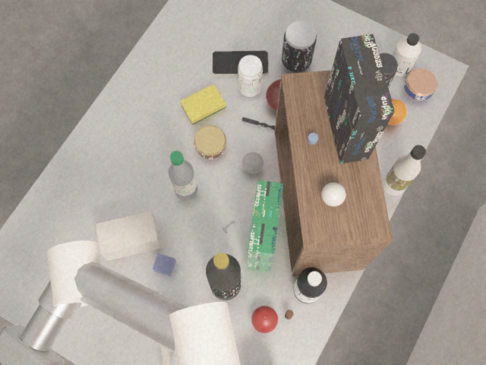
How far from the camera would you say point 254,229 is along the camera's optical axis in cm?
126.3

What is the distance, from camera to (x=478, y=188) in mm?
2385

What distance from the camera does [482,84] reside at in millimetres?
2538

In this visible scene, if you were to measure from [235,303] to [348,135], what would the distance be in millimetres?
545

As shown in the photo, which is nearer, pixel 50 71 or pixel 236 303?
pixel 236 303

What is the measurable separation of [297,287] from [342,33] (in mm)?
757

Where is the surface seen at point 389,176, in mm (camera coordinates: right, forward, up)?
(363, 1458, 16)

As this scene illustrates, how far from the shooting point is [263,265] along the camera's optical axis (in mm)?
1373

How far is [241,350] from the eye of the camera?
1.391m

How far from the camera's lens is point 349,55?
103.5 cm

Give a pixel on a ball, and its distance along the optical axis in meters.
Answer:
(253, 163), 1.487 meters

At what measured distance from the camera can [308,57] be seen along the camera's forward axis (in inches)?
61.76

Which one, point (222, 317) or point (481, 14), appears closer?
point (222, 317)

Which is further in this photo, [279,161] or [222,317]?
[279,161]

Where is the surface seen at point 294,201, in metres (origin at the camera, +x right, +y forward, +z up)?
(0.131, 1.503, -0.048)

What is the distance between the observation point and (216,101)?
1.572m

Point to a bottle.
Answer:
[404,171]

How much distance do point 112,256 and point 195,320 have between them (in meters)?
0.630

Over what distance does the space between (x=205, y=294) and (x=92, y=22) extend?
1673 millimetres
